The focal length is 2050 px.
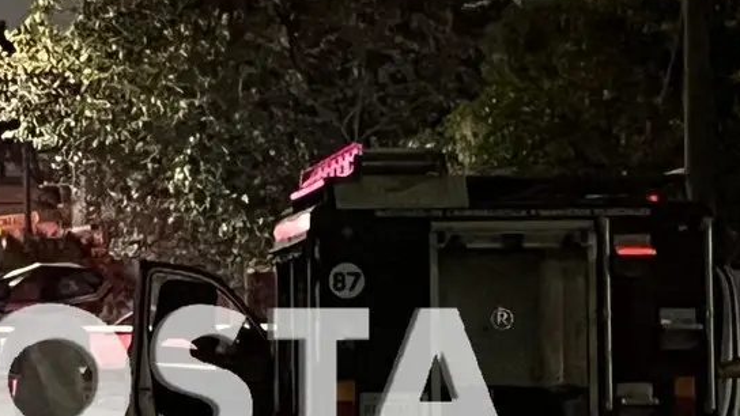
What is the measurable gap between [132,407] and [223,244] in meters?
17.9

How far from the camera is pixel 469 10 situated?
30.4 m

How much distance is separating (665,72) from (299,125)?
9.47 meters

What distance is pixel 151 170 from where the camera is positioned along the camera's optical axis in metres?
29.9

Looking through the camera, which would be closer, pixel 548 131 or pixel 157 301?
pixel 157 301

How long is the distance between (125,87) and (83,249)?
56.4ft

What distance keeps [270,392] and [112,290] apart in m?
26.6

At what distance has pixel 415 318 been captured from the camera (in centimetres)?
1067

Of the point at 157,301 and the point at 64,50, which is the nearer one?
the point at 157,301

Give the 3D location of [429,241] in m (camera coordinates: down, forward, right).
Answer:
(0.17, 10.76, 0.31)

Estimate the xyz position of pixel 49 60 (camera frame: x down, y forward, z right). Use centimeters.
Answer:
(-220, 3014, -474)

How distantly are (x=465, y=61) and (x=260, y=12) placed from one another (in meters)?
3.05

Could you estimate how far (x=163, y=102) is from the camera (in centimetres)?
2808

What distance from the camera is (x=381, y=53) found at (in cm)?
2861

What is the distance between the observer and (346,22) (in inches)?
1105

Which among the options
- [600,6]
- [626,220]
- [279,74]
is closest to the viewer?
[626,220]

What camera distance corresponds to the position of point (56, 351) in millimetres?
14292

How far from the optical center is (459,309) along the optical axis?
11065mm

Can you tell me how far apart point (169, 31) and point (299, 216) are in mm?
17302

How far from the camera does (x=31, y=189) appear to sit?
67.6m

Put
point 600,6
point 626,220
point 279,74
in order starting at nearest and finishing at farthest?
1. point 626,220
2. point 600,6
3. point 279,74

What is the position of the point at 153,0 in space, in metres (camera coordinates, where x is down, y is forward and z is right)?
(-2.87, 28.26, -3.00)
